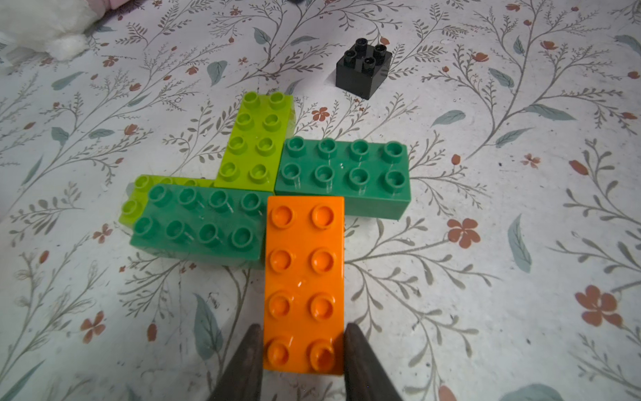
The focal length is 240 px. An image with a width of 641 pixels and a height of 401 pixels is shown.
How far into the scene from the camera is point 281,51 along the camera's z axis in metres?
0.218

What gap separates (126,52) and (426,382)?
35.7cm

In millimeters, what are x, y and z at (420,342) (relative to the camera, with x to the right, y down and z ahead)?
(47, 63, 113)

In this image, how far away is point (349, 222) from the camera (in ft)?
0.460

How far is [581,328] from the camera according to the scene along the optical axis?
11.5cm

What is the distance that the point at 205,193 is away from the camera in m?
0.108

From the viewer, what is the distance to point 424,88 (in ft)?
0.614

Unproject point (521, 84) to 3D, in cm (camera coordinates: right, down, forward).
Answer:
(14.9, -8.1, 18.5)

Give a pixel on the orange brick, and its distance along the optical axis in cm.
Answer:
[303, 271], 8.7 cm

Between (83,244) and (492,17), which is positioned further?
(492,17)

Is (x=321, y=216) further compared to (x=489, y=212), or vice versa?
(x=489, y=212)

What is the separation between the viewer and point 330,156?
11.6 centimetres

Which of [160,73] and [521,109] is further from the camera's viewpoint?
[160,73]

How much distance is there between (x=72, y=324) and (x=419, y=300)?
0.619 feet

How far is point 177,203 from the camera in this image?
109mm

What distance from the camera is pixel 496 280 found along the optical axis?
125 mm

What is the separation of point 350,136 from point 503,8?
201 millimetres

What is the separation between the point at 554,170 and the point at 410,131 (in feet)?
0.282
